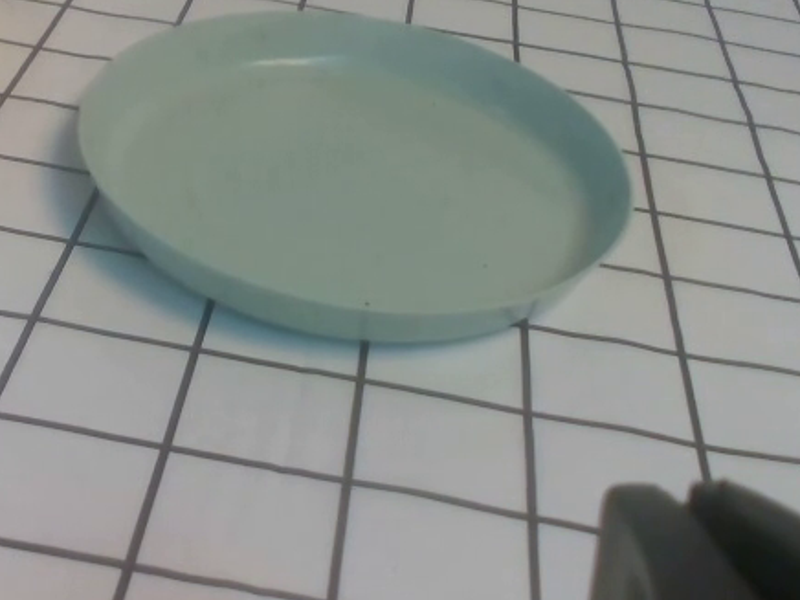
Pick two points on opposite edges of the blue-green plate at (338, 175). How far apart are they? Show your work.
True span ~ 18.7 cm
Edge pixels: (79, 130), (625, 225)
Span in the image = sqrt((625 - 79)**2 + (225 - 130)**2) = 554 px
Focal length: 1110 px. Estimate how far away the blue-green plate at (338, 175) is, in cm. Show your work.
Depth = focal length * true span / span in the image = 1110 * 18.7 / 554 = 37.5 cm
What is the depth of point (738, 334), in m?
0.367
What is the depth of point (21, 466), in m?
0.296
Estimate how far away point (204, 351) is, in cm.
33.7
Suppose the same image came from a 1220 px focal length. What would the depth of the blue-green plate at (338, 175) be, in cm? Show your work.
Depth = focal length * true span / span in the image = 1220 * 18.7 / 554 = 41.2 cm
